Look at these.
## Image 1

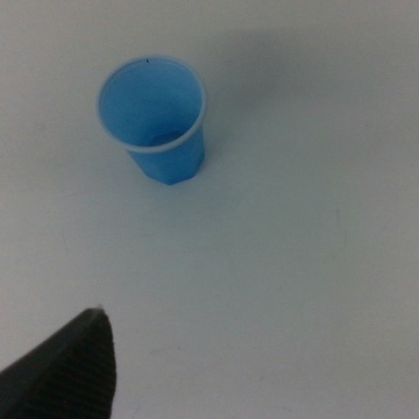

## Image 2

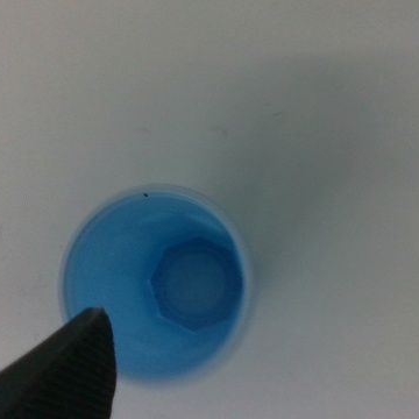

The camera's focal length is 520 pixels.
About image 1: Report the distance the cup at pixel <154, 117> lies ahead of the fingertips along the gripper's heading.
Roughly 301 mm
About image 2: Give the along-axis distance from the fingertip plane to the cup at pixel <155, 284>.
Roughly 134 mm
